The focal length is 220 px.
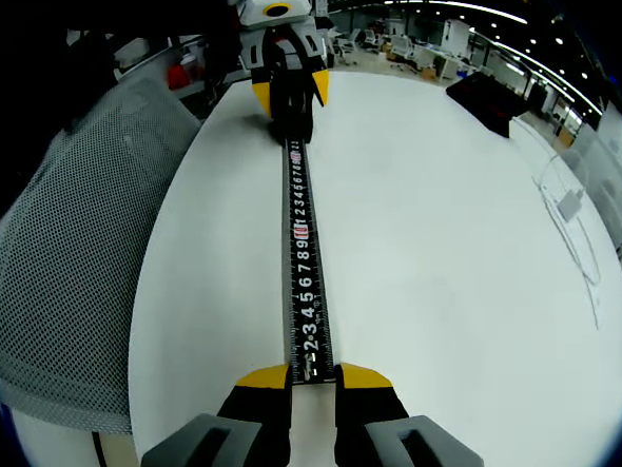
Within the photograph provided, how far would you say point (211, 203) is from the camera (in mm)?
197

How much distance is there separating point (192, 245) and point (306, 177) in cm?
12.0

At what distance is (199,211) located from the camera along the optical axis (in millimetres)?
193

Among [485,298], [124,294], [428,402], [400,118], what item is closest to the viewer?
[428,402]

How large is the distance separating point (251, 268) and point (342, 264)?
2.60 inches

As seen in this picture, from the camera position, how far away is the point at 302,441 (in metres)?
0.090

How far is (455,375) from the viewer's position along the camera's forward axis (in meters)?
0.105

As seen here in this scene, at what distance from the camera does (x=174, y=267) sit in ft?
0.528

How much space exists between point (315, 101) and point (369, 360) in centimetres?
35.3

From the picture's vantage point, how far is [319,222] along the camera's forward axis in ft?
0.585

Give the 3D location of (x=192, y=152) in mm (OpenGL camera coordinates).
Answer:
(-158, 112, -256)

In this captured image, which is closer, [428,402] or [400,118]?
[428,402]

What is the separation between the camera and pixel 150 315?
0.137 meters

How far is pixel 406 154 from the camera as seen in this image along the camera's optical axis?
22.9cm

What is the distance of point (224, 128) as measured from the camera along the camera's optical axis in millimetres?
286

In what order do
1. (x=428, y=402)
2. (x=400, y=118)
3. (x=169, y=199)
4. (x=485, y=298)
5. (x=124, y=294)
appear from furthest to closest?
(x=400, y=118)
(x=169, y=199)
(x=124, y=294)
(x=485, y=298)
(x=428, y=402)

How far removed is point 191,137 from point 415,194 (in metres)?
0.342

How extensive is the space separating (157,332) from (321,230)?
6.06 inches

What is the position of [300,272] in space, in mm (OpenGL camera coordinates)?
(-7, -26, -150)

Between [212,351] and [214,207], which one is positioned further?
[214,207]

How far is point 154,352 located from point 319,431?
0.429ft

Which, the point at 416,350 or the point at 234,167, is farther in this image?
the point at 234,167

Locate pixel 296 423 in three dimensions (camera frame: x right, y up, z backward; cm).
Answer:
(-0.9, -11.2, -9.7)
